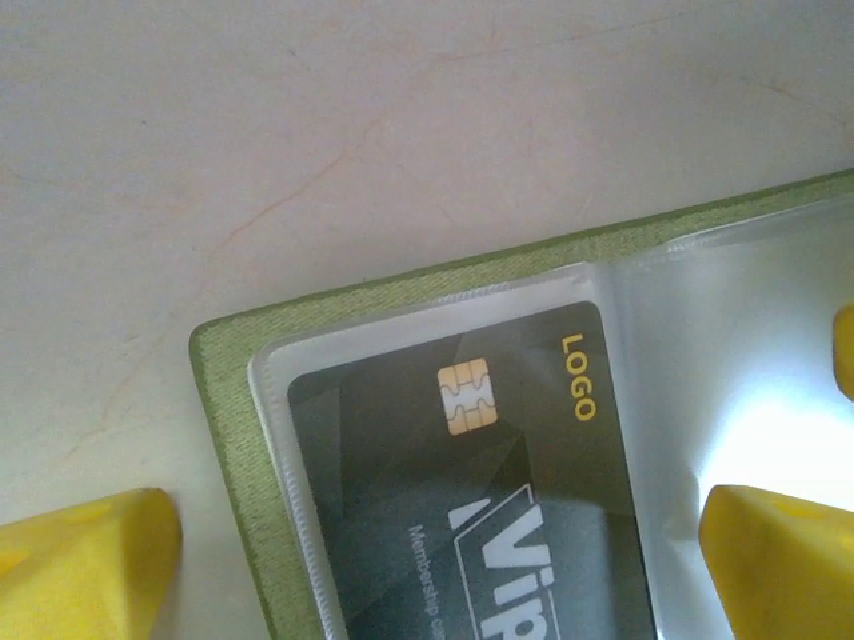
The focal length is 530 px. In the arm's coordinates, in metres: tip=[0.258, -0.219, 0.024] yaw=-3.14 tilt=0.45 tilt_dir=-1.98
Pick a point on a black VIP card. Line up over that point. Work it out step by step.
Black VIP card: at (507, 467)
Going straight down, the gripper lands at: (436, 514)
Error right in the image ~ 0.011 m
Error up in the image ~ 0.010 m
Image right, in the arm's axes = (cos(yaw), sin(yaw)) = (cos(-3.14), sin(-3.14)) = (-1.000, -0.002)
Image up, in the arm's axes = (-sin(yaw), cos(yaw)) = (0.002, -1.000)
Move = error right * image right + error up * image up = 0.011 * (-1.000, -0.002) + 0.010 * (0.002, -1.000) = (-0.011, -0.010) m
Goal = tip + move = (0.258, -0.219) + (-0.011, -0.010) = (0.247, -0.229) m
Length of the move = sqrt((-0.011)**2 + (-0.010)**2) = 0.015 m
Lined up before moving (within 0.02 m)? 0.015 < 0.02, so yes
